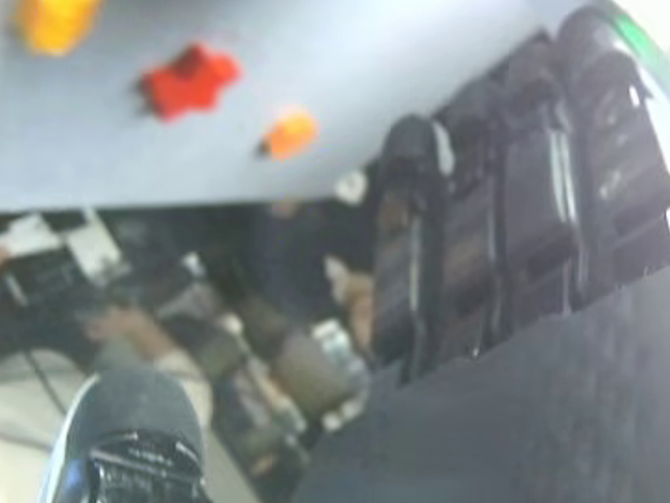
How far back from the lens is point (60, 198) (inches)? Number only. 18.7
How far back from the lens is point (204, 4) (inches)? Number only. 14.2
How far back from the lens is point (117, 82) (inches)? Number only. 15.1
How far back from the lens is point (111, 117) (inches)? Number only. 16.3
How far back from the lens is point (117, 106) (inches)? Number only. 16.1
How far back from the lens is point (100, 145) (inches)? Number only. 17.3
